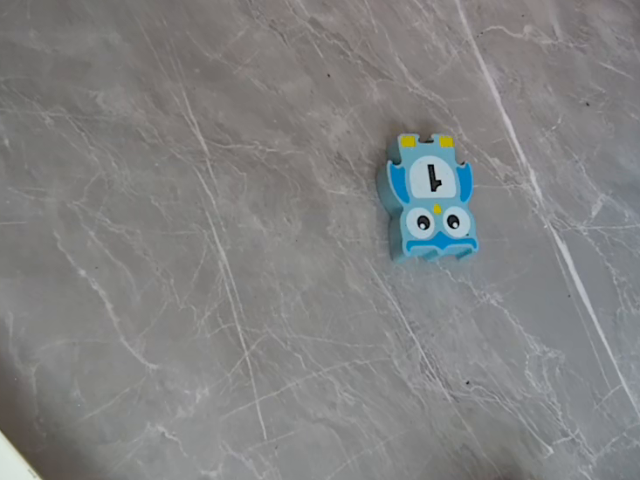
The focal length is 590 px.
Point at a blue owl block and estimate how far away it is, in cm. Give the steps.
Position in the image: (423, 177)
Opposite edges: (423, 141), (431, 259)
Span in pixels = √((431 − 423)² + (259 − 141)²) = 118 px
True span ≈ 6.6 cm
Depth = focal length × true span / span in pixels = 590 × 6.6 / 118 = 33.0 cm
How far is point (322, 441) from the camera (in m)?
0.31
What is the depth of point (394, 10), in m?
0.39
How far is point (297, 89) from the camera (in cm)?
35.7
